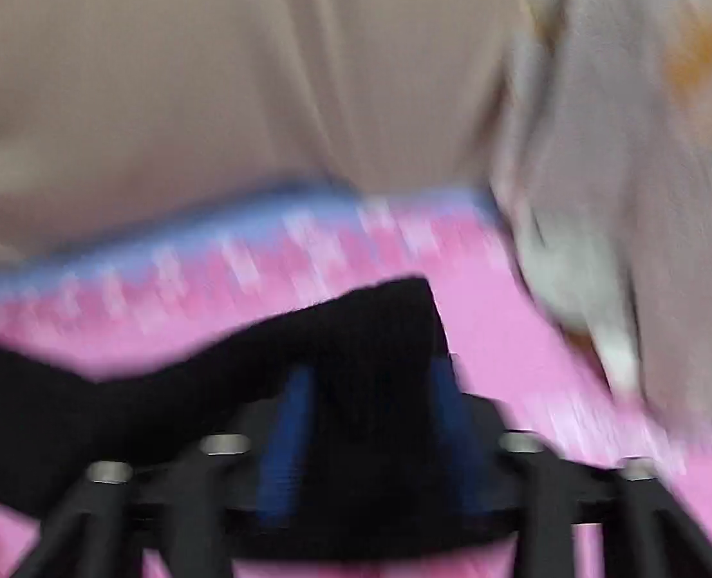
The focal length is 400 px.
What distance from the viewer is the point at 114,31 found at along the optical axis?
309 millimetres

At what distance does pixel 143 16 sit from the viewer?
30.8 centimetres

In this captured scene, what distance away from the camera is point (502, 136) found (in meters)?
0.435

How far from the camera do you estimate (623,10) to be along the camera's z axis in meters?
0.195

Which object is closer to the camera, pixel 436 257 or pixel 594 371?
pixel 594 371

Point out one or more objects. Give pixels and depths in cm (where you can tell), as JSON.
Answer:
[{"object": "pale flowered blanket", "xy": [679, 107], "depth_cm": 19.3}, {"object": "pants", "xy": [125, 403]}]

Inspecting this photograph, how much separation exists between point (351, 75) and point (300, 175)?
162mm

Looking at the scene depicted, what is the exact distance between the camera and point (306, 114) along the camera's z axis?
430 mm

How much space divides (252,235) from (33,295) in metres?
0.451

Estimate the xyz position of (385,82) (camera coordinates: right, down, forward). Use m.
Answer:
(0.031, -0.226, 0.392)

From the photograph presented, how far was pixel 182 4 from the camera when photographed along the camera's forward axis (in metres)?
0.310

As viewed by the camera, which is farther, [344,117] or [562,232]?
[344,117]

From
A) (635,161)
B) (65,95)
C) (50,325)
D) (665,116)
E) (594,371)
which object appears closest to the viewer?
(665,116)

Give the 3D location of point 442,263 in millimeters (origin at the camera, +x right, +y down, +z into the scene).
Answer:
(93, -27, 420)

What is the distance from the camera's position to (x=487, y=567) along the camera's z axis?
0.185 metres

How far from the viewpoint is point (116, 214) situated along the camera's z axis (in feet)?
1.613

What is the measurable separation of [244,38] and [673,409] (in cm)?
56.0

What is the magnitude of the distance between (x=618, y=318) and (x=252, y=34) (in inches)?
18.40
